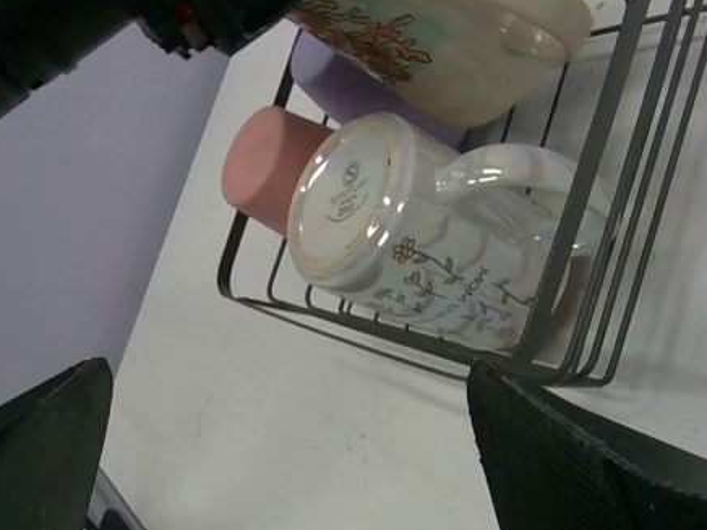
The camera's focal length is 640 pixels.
> If x-coordinates increased from the right edge toward the left edge, would the mug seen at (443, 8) have a lower x-coordinate than the lavender tumbler?
Yes
> Which direction, left or right, must x grow across the image so that the lavender tumbler gets a larger x than the mug?
Left
